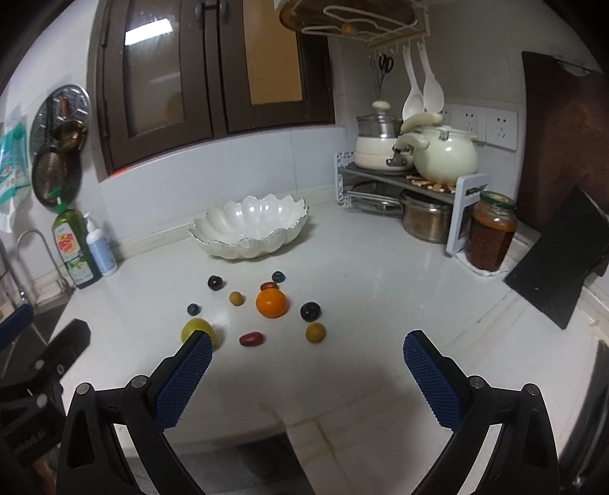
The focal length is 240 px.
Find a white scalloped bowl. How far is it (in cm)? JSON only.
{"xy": [252, 227], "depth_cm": 61.2}
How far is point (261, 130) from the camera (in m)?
0.632
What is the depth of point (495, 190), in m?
0.405
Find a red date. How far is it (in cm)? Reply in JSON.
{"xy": [252, 339], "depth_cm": 29.1}
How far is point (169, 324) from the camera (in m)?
0.333
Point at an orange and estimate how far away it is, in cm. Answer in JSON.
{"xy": [271, 303], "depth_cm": 32.6}
